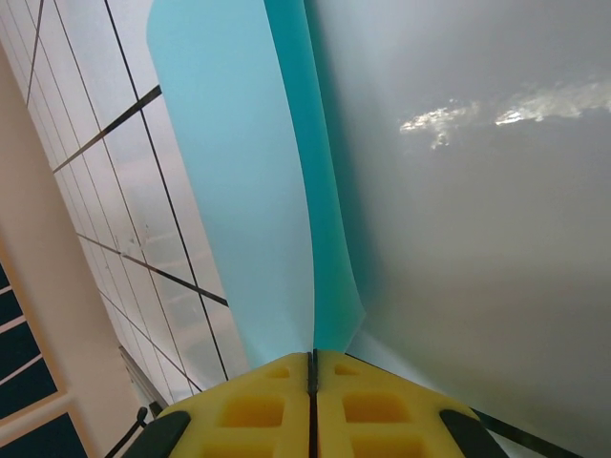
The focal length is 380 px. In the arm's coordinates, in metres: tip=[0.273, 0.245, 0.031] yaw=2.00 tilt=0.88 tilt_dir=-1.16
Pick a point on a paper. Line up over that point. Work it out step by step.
Paper: pixel (229, 172)
Going straight down, the gripper lands at: (363, 339)
Offset right in the image ≈ -0.064 m
Offset up in the image ≈ 0.034 m
Image right, in the arm's axes = (cos(yaw), sin(yaw)) = (cos(2.00), sin(2.00)) = (-0.416, 0.909)
Image up, in the arm's axes = (-sin(yaw), cos(yaw)) = (-0.909, -0.416)
Move = offset right * image right + offset up * image up = -0.064 * (-0.416, 0.909) + 0.034 * (-0.909, -0.416) = (-0.004, -0.072) m
Target = tip + move = (0.273, 0.245) + (-0.004, -0.072) = (0.269, 0.173) m
Distance to move = sqrt((-0.004)^2 + (-0.072)^2) = 0.072 m
Lined up to begin with (within 0.02 m)? 0.072 >= 0.02, so no
